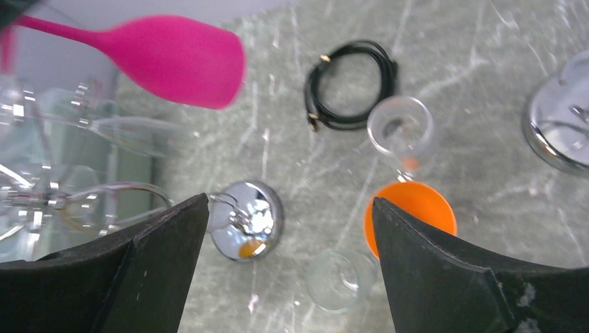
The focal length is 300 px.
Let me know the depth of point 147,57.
Its depth is about 243 mm.
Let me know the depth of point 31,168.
Its depth is about 501 mm.
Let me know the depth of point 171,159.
Its depth is about 669 mm.
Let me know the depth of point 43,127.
Its depth is about 515 mm.
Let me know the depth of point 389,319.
Its depth is about 418 mm.
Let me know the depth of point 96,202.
Its depth is about 536 mm.
